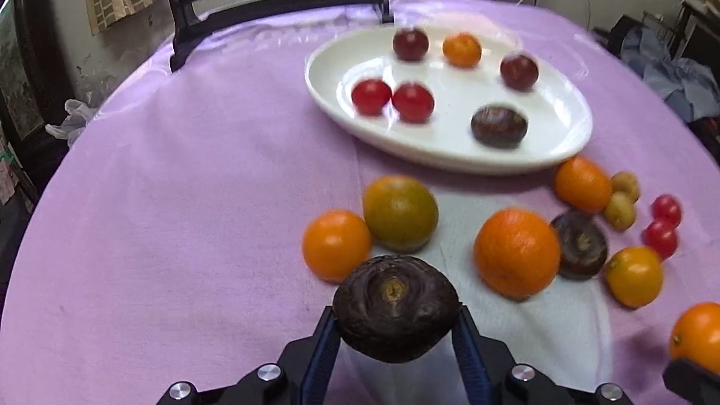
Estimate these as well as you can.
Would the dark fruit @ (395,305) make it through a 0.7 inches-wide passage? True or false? False.
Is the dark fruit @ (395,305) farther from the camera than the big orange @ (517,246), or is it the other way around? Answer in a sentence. Of the dark fruit @ (395,305) and the big orange @ (517,246), the more remote from the camera is the big orange.
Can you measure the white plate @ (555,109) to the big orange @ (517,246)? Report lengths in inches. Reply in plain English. Straight-line distance, the white plate @ (555,109) to the big orange @ (517,246): 7.9 inches.
